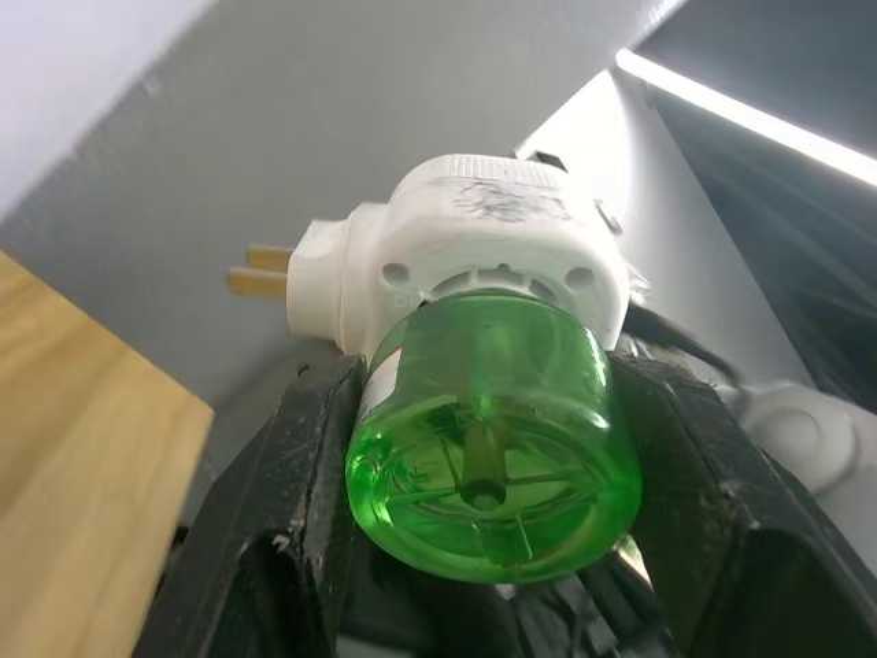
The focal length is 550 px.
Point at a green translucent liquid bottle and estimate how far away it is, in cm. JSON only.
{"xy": [495, 472], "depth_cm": 7.7}
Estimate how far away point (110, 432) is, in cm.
42.5
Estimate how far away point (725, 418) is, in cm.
6.9
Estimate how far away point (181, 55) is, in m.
0.58
